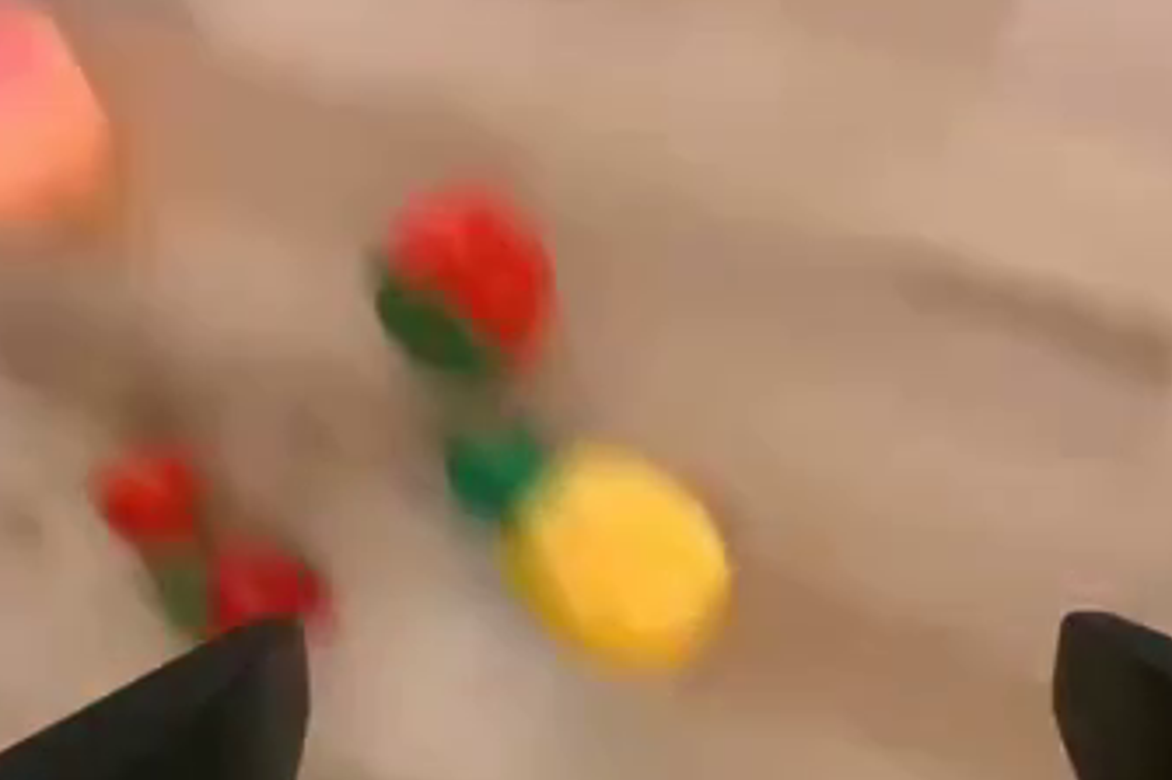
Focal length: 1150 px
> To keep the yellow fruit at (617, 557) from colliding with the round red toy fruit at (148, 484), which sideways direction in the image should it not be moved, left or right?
left
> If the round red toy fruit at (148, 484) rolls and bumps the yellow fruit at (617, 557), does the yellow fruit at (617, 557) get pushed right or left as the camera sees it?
right
